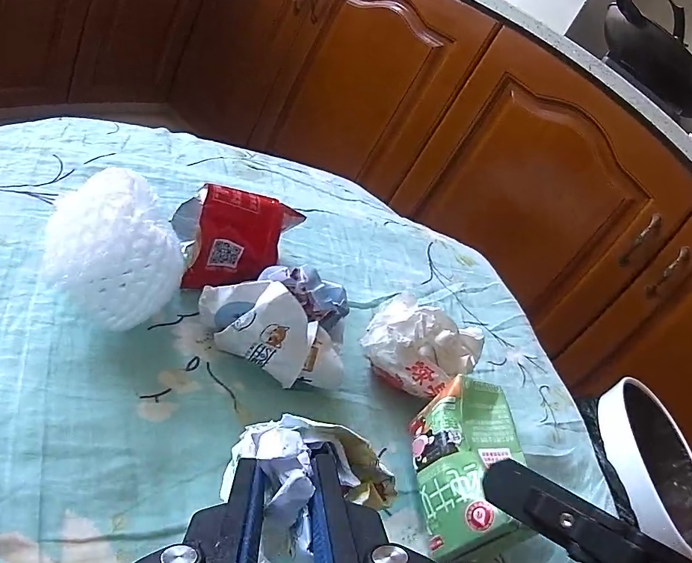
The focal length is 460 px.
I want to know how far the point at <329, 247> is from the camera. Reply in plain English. I'd estimate 33.9 cm.
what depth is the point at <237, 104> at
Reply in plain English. The depth is 121.7 cm.
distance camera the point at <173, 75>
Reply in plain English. The point at <173, 75> sits about 136.4 cm away.
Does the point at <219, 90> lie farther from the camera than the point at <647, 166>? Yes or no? yes
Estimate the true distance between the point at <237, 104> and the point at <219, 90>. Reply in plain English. Around 10.2 cm, point to point.
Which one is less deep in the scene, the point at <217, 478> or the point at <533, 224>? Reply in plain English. The point at <217, 478> is nearer.
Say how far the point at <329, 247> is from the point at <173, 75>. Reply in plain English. They're about 134.3 cm apart.
